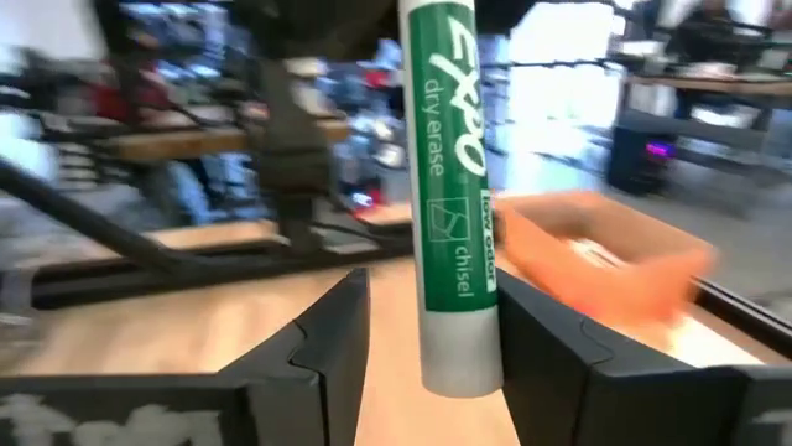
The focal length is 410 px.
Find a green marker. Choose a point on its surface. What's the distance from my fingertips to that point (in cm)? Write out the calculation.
Where the fingertips would meet: at (433, 288), depth: about 10.9 cm
Green marker: at (452, 222), depth: about 8.8 cm
Ahead = object depth - fingertip depth = 8.8 - 10.9 = -2.1 cm
Right of the fingertips: about 0.2 cm
Down from the fingertips: about -1.8 cm
Total distance = sqrt(ahead^2 + right^2 + down^2) = sqrt((-2.1)^2 + 0.2^2 + (-1.8)^2) = 2.8 cm
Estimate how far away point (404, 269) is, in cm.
46.9
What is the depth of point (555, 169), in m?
3.543
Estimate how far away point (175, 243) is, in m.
0.548
